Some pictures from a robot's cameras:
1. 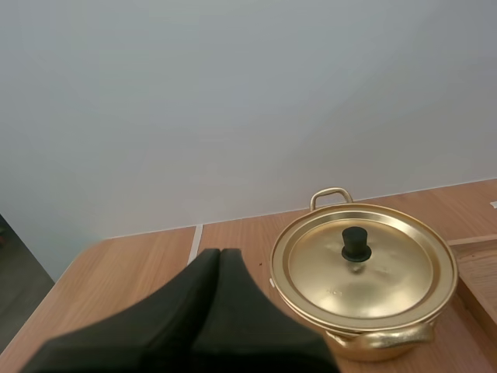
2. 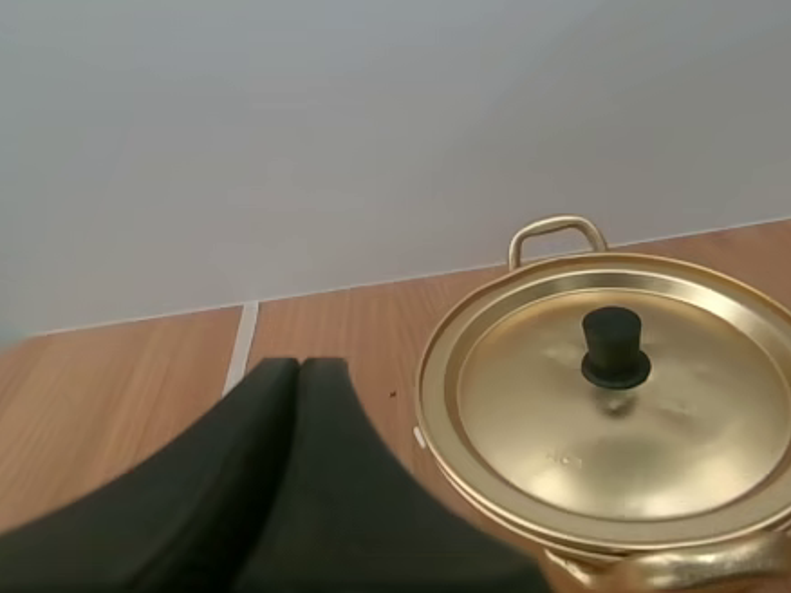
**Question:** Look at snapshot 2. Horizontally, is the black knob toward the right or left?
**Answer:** right

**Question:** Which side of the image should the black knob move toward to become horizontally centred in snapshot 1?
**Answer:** left

